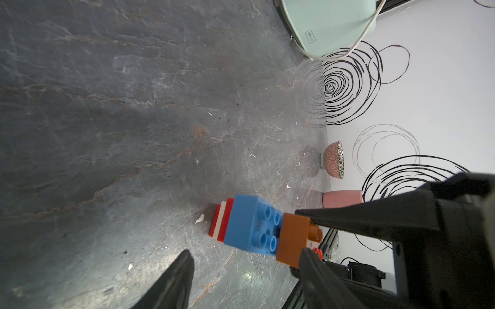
how far do I still have to push forward to be even with the orange brick @ x=293, y=238

About 21 millimetres.

how far do I still have to push forward to be even with the blue brick @ x=252, y=227

About 17 millimetres.

Compared with the jaws, is the orange brick @ x=293, y=238 on the left or the right?

Right.

